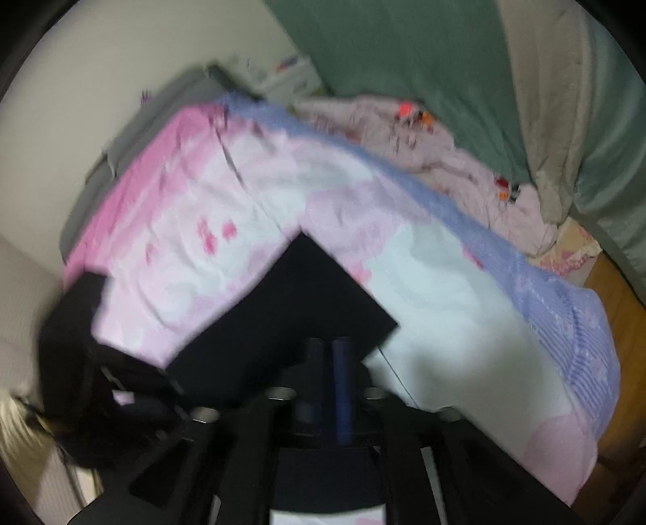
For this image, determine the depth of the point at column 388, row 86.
about 0.955 m
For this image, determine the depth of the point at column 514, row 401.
about 0.152 m
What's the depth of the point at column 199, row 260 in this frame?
about 0.408 m
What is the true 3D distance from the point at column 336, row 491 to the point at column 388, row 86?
about 1.442 m
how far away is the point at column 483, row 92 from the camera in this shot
about 0.564 m
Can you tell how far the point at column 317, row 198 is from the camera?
about 0.331 m
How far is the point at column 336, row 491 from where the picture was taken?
about 0.179 m
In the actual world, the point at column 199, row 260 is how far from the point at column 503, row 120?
about 1.022 m
